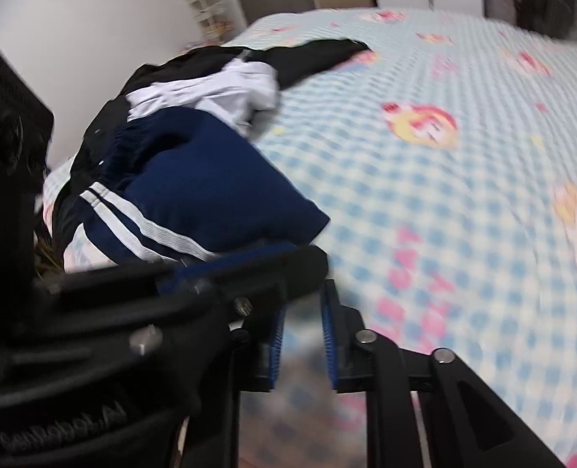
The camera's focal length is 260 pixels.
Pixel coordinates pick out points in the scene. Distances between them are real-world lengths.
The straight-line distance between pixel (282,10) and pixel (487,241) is 113 in.
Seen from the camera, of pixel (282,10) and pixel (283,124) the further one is pixel (282,10).
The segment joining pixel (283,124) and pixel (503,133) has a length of 13 in.
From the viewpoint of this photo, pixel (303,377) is 7 in away.
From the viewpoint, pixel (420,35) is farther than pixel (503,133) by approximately 12 in.
